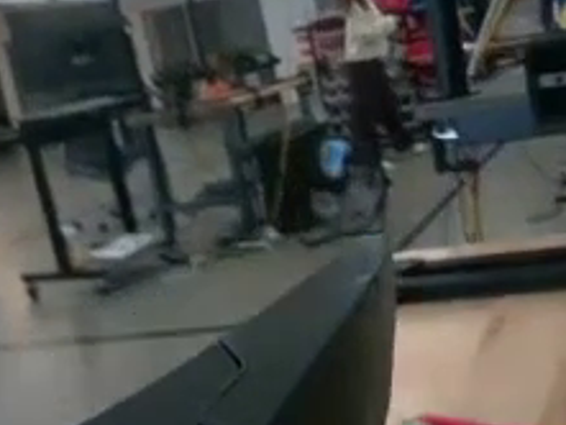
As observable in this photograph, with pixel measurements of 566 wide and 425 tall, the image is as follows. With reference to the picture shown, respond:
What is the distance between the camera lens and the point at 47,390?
2.78 m

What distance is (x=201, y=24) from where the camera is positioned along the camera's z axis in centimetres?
440.2

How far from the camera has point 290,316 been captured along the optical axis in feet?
0.27

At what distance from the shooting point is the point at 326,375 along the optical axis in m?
0.07

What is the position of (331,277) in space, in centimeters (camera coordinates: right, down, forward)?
(0.6, 0.7, 9.4)

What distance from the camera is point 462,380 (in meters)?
0.53

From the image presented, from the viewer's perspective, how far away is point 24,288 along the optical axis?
154.39 inches

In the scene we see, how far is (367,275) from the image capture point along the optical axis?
92 millimetres

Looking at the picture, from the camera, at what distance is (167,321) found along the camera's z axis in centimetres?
307.4

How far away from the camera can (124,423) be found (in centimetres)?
6.7
